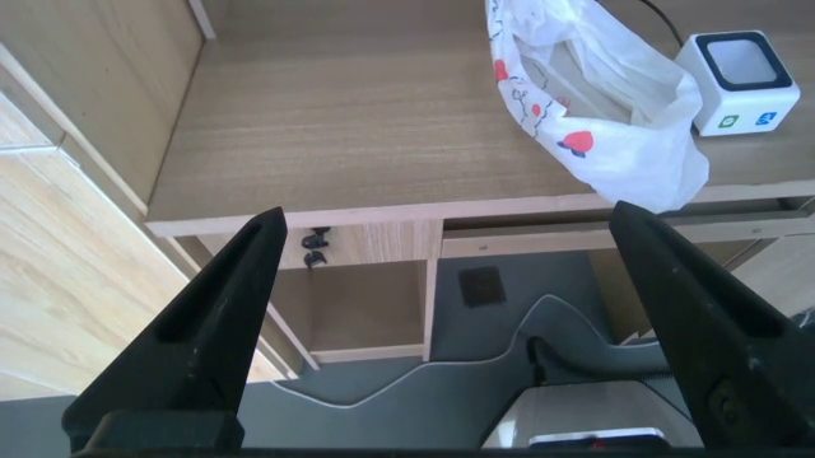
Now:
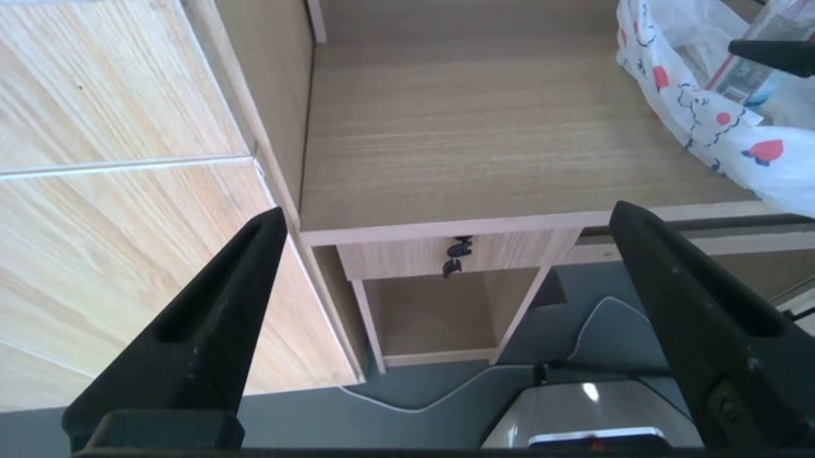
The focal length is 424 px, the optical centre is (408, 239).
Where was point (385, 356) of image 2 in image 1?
[312, 352]
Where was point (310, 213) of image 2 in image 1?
[159, 204]
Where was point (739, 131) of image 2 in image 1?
[548, 122]
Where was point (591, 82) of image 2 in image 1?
[466, 77]
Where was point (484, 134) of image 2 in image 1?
[347, 127]
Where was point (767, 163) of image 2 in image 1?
[583, 154]
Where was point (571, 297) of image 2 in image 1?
[509, 294]
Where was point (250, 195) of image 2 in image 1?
[74, 184]
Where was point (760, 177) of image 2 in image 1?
[581, 168]
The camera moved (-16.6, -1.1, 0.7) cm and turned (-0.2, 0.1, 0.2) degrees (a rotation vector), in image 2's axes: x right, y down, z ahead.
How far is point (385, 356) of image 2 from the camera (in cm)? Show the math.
Match in image 1: (312, 352)
Lens distortion: small
With the camera's turn undone = (312, 352) rotated by (0.2, -0.1, -0.2) degrees = (312, 351)
Disparity in x = 312 - 385 = -73 px
Pixels from centre = 312 - 408 = -96 px
Depth = (focal length * move right - pixels from centre * move ahead) / disparity = (424 * (-16.6) - (-96) * 0.7) / (-73) = (-7038.4 - (-67.2)) / (-73) = -6971.2 / (-73) = 95.5 cm
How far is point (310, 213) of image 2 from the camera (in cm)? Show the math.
Match in image 1: (159, 204)
Lens distortion: small
With the camera's turn undone = (159, 204) rotated by (0.2, -0.1, -0.2) degrees = (158, 203)
Disparity in x = 158 - 310 = -152 px
Pixels from centre = 158 - 408 = -250 px
Depth = (focal length * move right - pixels from centre * move ahead) / disparity = (424 * (-16.6) - (-250) * 0.7) / (-152) = (-7038.4 - (-175)) / (-152) = -6863.4 / (-152) = 45.2 cm
